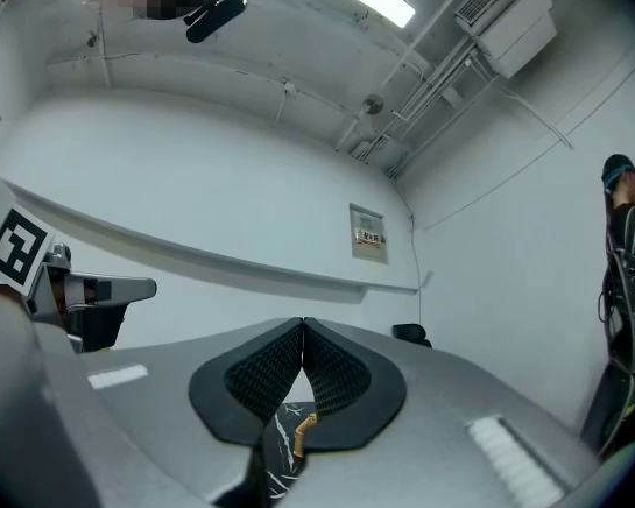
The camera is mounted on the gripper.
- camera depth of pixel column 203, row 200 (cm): 98
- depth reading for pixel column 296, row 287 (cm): 127
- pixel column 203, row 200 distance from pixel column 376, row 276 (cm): 143
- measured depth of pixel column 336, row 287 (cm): 142
